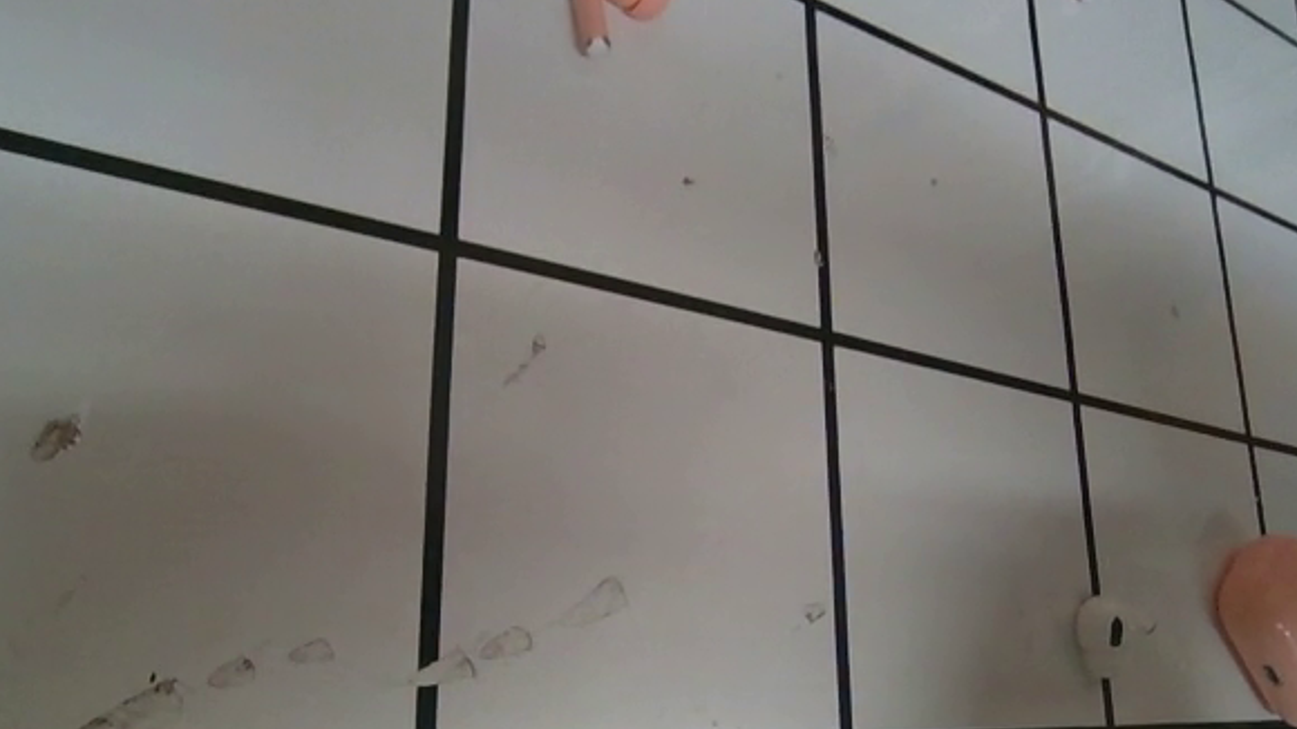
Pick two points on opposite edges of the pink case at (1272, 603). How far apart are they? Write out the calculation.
Real size ≈ 5.7 cm
Edge pixels: (1272, 535), (1272, 712)
Size in pixels = 712 - 535 = 177 px
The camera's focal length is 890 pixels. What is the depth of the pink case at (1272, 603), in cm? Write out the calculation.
Depth = focal length · real size / size in pixels = 890 · 5.7 / 177 = 28.7 cm
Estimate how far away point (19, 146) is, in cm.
14.5
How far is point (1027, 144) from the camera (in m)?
0.284
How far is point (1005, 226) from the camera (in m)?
0.270
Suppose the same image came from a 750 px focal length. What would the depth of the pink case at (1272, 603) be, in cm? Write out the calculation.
Depth = focal length · real size / size in pixels = 750 · 5.7 / 177 = 24.2 cm
